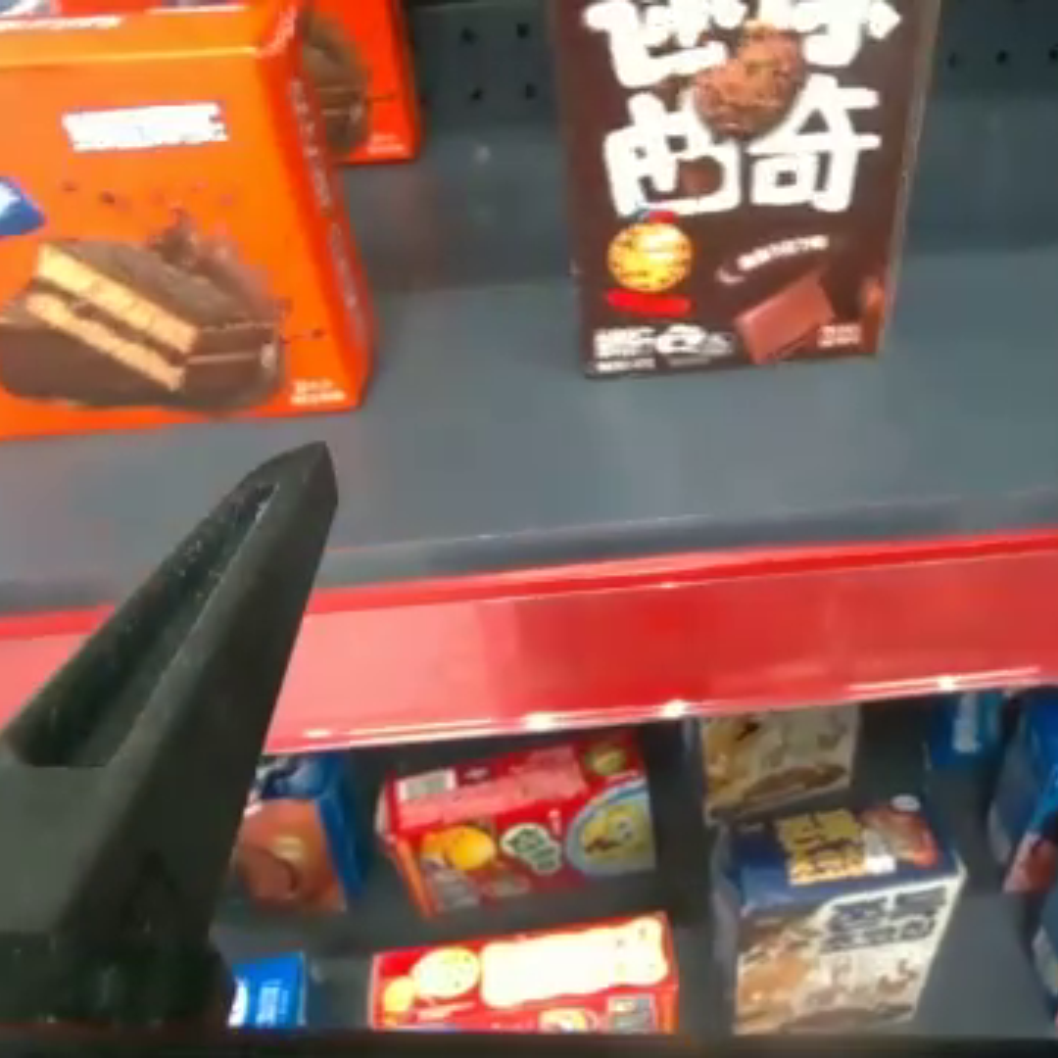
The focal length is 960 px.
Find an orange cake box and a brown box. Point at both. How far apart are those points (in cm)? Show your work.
Orange cake box: at (22, 236), depth: about 24.5 cm
Brown box: at (739, 116), depth: about 23.5 cm
Gap in the image plane: about 18.5 cm
Depth gap = 24.5 - 23.5 = 1.0 cm
Straight-line distance = sqrt(gap in the image plane^2 + depth gap^2) = sqrt(18.5^2 + 1.0^2) = 18.5 cm
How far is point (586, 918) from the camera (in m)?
0.607
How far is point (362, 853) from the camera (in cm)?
62.7
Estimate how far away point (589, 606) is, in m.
0.238
